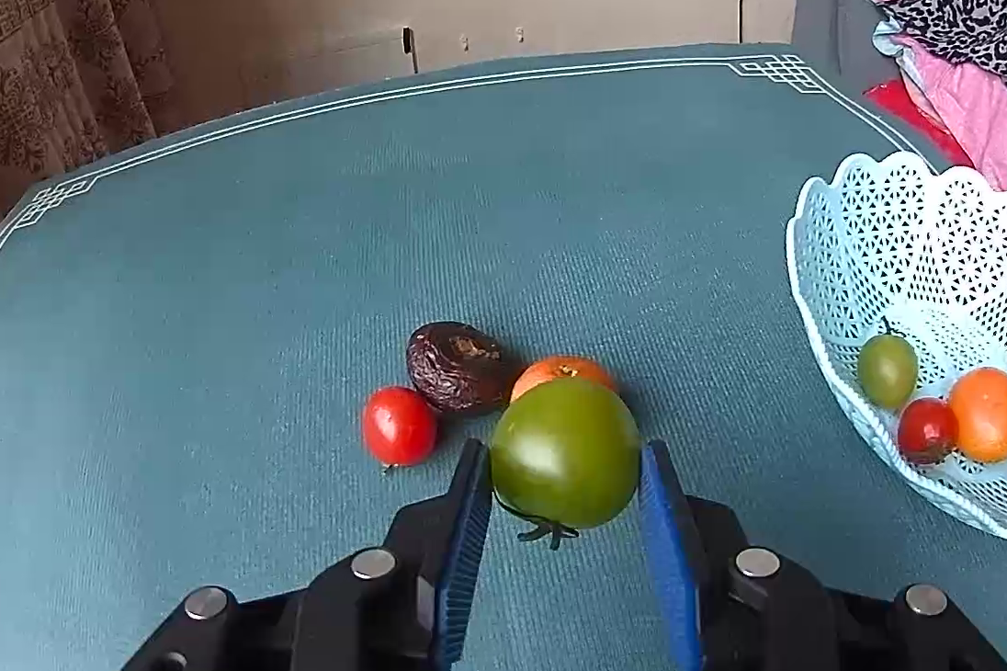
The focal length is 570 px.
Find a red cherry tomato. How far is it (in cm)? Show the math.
Pixel: (400, 423)
Endpoints: (401, 386), (401, 466)
Span in pixels = 466 − 386 = 80 px
Physical span ≈ 2.9 cm
Depth = focal length × physical span ÷ span in pixels = 570 × 2.9 ÷ 80 = 20.7 cm
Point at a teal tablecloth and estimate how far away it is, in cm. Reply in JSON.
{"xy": [219, 303], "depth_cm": 25.4}
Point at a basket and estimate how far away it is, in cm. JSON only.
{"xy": [959, 324], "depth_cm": 24.9}
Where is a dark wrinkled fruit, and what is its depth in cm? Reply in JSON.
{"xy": [455, 366], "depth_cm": 20.6}
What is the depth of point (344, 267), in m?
0.27
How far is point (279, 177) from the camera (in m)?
0.33
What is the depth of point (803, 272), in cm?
21.5
